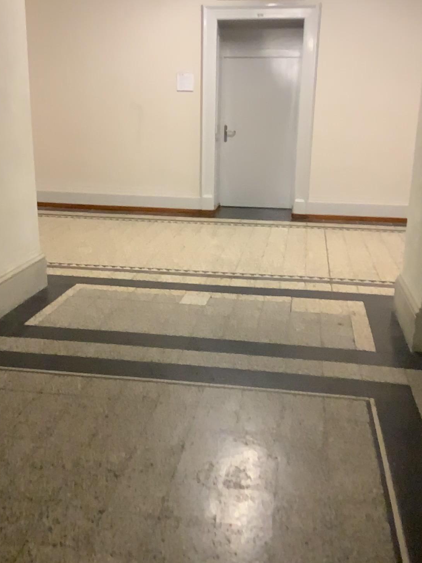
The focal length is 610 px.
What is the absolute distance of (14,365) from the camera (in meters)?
3.37

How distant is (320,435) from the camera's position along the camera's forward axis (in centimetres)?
272

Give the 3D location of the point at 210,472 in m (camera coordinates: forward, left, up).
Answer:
(2.44, 0.00, -0.75)

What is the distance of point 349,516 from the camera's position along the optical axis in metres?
2.20

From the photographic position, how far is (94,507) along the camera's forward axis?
2233 mm

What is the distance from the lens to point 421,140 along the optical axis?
3.50m

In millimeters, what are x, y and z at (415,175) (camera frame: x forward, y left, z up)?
(3571, -1199, 623)

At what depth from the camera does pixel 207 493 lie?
2.32 meters

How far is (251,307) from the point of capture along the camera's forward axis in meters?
4.36

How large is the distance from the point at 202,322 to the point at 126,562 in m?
2.20

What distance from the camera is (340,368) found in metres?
3.40

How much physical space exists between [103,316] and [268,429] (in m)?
1.74

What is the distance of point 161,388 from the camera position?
3129mm

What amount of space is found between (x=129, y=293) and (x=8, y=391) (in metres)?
1.65

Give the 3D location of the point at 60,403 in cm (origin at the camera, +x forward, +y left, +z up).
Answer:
(296, 72, -58)
